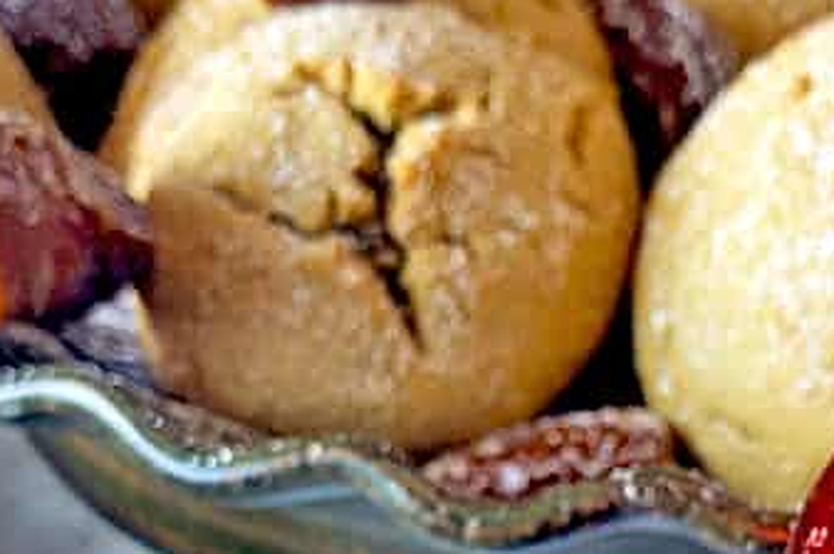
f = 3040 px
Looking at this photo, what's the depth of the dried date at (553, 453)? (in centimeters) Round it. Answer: I'd say 40 cm.
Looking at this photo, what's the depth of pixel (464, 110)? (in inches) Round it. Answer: 16 in or so.
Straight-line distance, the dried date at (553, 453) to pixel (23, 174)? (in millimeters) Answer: About 77 mm apart.
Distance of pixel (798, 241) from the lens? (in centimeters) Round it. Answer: About 40 cm.
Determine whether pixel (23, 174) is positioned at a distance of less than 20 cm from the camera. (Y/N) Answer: N
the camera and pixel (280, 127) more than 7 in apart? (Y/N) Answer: Y
